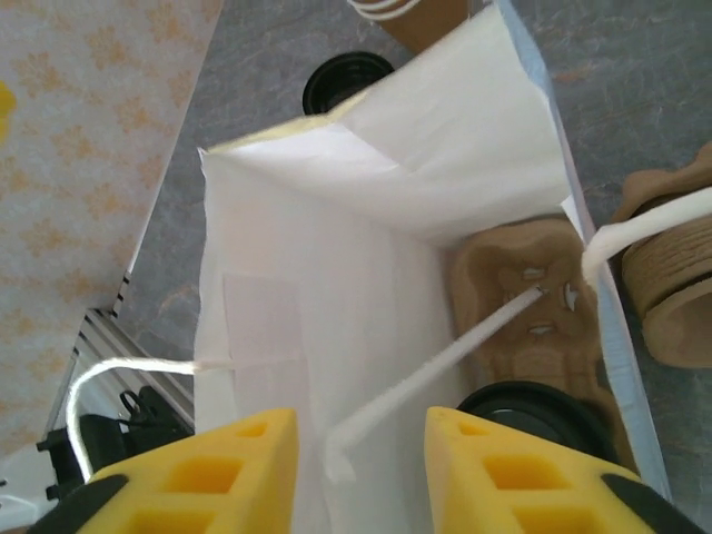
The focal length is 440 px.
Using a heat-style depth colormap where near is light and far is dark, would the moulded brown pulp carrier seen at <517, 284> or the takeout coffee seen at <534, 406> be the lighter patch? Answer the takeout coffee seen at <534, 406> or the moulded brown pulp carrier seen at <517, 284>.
the takeout coffee
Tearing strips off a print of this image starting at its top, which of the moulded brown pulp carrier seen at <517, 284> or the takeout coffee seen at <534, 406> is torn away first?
the moulded brown pulp carrier
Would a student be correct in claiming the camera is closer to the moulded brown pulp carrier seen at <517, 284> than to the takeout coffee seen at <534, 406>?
no
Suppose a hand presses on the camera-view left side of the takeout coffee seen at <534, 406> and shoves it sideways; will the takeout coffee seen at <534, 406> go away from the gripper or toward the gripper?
away from the gripper
